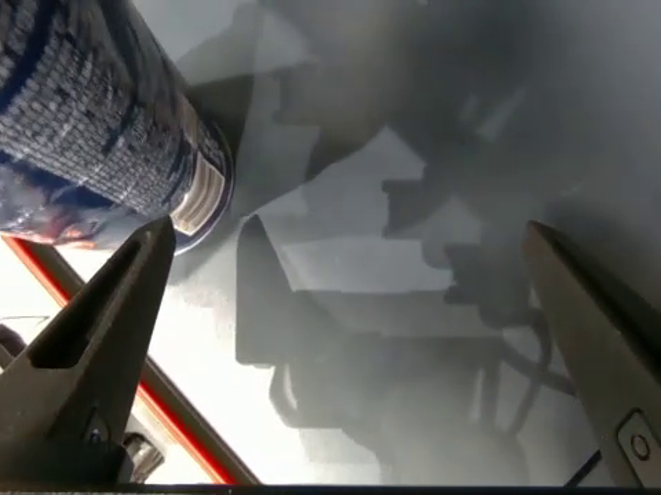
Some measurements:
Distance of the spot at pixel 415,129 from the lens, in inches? 7.6 in
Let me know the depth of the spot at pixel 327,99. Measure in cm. 20.1 cm
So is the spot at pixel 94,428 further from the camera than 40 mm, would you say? yes
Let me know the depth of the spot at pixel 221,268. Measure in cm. 19.2 cm
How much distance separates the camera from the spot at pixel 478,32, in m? 0.195 m
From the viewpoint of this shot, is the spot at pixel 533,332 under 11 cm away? no
